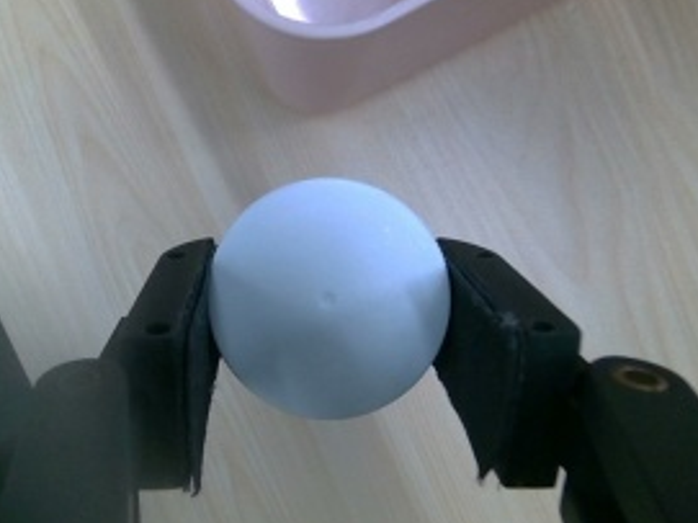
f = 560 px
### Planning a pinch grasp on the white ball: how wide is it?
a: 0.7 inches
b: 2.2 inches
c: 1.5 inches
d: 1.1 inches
c

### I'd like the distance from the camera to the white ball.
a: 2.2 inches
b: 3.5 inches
b

